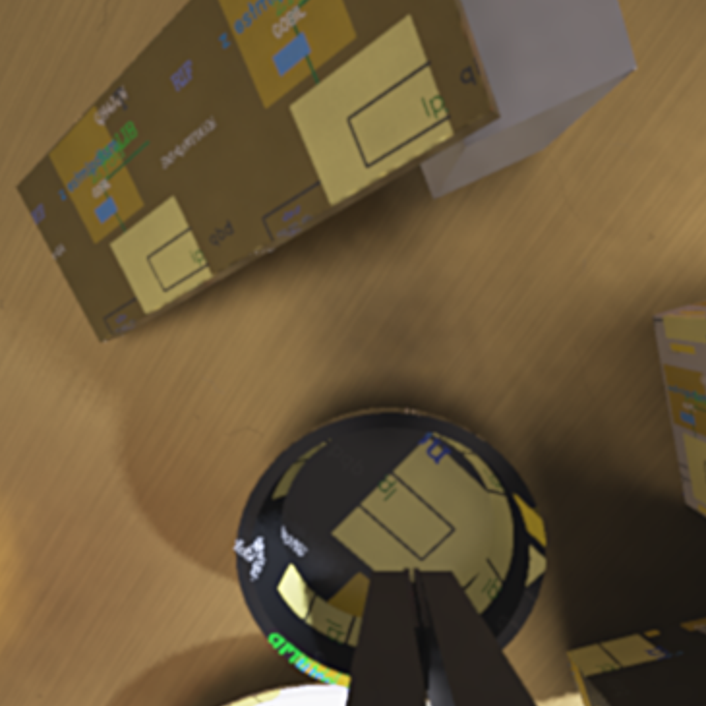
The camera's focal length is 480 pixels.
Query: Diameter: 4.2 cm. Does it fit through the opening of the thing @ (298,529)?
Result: yes
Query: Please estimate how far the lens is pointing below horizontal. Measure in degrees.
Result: 83
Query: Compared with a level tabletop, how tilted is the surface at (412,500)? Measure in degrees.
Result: 0
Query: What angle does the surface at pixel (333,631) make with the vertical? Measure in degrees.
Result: 16
